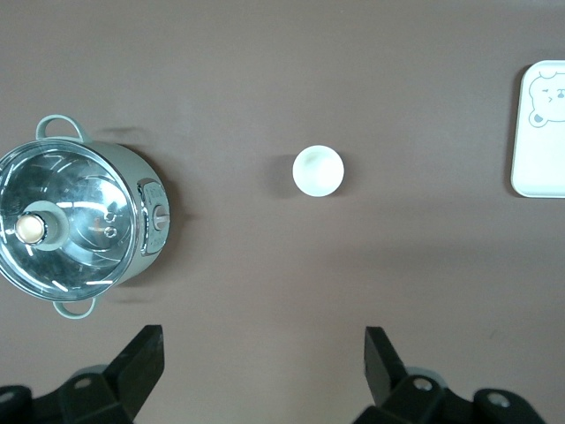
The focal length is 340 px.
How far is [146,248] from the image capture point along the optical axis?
0.529 meters

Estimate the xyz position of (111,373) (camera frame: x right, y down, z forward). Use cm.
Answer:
(-5.9, 5.4, 11.6)

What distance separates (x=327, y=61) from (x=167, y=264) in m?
0.458

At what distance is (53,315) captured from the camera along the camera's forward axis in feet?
2.168

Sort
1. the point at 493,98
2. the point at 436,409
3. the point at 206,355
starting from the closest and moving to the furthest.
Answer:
the point at 436,409 < the point at 493,98 < the point at 206,355

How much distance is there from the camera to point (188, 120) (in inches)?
23.51

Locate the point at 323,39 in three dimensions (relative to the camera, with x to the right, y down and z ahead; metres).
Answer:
(0.064, -0.295, 0.568)

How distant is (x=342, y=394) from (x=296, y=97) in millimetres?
555

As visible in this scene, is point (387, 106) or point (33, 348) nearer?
point (387, 106)

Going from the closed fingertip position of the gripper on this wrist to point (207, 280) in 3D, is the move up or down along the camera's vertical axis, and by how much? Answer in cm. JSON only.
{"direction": "down", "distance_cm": 5.8}

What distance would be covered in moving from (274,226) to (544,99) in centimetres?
49.7

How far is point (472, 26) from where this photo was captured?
1.818 ft

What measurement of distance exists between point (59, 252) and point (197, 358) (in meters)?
0.311

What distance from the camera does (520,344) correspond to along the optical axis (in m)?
0.619

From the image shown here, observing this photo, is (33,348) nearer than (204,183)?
No

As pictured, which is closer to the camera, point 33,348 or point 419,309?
point 419,309

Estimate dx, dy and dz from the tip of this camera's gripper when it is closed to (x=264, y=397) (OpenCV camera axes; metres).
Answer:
(-0.030, 0.291, 0.496)

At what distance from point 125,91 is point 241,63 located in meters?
0.210

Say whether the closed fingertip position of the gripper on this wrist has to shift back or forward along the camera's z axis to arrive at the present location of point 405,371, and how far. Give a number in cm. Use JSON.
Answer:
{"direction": "back", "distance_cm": 4.5}

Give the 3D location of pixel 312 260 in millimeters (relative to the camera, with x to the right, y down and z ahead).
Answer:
(50, 80, 619)

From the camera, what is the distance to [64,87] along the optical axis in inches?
23.65

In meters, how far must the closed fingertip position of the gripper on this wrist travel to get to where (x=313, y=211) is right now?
0.453

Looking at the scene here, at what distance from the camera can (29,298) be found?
2.160 feet

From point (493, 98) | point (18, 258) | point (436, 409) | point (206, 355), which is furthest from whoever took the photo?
point (206, 355)

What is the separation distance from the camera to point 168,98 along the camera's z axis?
59.4 centimetres

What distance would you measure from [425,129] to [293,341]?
0.447m

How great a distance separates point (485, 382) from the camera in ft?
2.076
